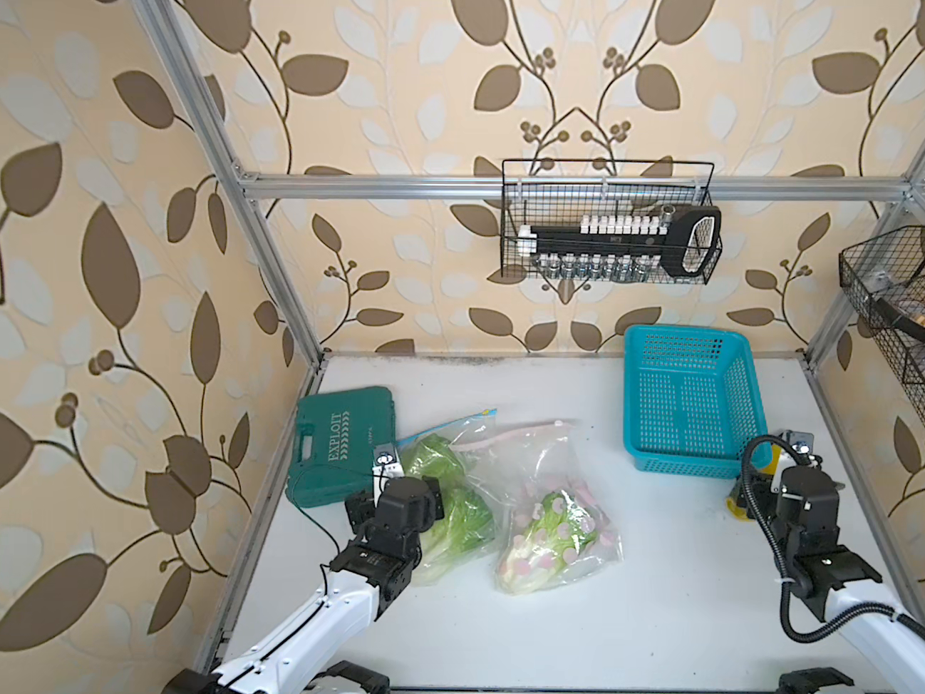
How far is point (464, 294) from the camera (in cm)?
113.8
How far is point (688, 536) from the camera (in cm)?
97.8
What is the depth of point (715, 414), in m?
1.117
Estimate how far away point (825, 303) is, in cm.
114.1
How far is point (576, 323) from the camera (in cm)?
119.7
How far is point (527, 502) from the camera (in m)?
0.863
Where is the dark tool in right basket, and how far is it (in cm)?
(884, 309), 77.3 cm
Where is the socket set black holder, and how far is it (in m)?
(684, 240), 0.849 m
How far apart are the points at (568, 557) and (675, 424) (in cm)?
41.5
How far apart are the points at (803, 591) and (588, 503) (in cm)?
36.3
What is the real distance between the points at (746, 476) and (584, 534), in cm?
26.8
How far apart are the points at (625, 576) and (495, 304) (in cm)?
61.7
